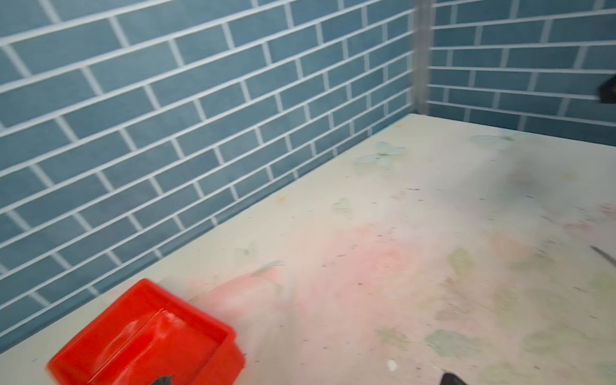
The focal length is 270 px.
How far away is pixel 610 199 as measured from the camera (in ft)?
1.260

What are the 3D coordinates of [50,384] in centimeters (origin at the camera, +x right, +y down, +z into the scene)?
(-34.2, 23.7, 32.3)

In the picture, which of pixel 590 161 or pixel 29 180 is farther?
pixel 590 161

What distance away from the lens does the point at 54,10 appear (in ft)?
1.150

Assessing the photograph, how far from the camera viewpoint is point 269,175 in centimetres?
61.0

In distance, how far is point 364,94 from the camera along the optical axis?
2.332 ft

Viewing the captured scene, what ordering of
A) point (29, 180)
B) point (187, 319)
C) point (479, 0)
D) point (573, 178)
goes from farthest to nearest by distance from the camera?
point (479, 0)
point (573, 178)
point (29, 180)
point (187, 319)

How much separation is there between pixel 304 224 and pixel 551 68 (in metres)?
0.548

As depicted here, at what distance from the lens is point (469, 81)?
0.662m

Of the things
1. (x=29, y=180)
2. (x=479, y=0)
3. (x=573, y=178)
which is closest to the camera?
(x=29, y=180)

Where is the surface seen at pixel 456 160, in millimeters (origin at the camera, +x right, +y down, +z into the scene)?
(290, -55, 538)

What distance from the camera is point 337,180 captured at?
56.8 cm

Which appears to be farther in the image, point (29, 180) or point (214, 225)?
point (214, 225)

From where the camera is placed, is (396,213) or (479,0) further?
(479,0)

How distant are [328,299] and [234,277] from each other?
0.502 feet

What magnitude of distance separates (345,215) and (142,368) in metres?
0.355

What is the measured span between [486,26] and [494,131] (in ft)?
0.657

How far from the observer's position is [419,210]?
443mm

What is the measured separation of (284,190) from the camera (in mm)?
582

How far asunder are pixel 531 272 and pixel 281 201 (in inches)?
15.92

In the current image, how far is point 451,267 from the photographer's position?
0.342 metres

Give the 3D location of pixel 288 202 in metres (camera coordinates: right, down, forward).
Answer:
(-0.040, 0.022, 0.538)

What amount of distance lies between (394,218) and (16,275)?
57.6 cm
